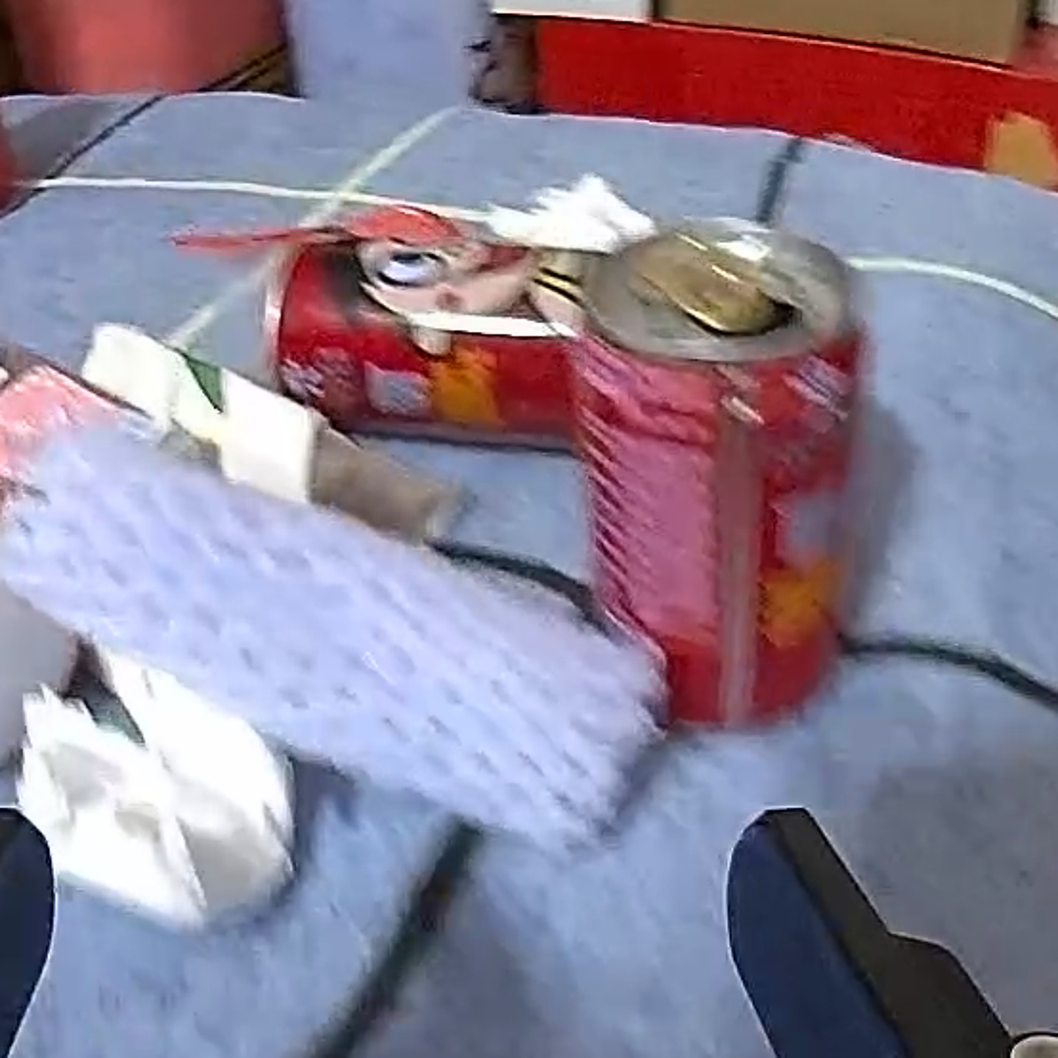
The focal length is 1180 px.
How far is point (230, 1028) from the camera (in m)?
0.181
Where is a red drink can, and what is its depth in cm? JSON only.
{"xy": [726, 495], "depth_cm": 18.6}
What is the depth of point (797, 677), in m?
0.213
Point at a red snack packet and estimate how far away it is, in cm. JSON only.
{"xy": [461, 287], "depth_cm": 27.9}
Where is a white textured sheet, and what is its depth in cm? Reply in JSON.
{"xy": [335, 667], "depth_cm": 19.5}
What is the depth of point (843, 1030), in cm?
8.2
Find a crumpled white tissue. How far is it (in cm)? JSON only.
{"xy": [163, 810], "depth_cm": 18.8}
